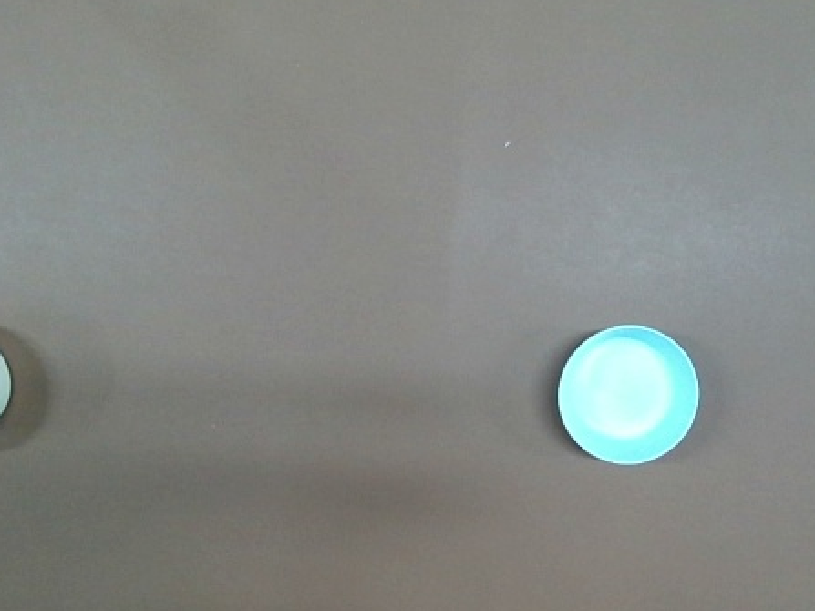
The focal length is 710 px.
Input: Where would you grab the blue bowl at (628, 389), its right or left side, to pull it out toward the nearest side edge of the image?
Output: right
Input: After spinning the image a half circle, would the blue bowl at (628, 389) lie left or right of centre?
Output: left
